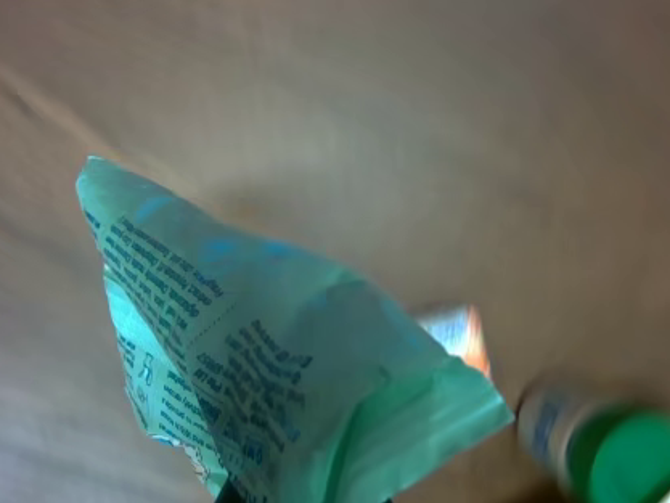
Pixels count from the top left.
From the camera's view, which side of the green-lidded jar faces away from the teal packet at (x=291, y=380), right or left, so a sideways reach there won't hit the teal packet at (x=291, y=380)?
right

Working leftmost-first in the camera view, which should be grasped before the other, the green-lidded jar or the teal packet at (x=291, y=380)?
the teal packet

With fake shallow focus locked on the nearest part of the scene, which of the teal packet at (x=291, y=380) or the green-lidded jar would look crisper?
the teal packet

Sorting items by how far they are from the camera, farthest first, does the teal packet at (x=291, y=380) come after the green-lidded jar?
yes

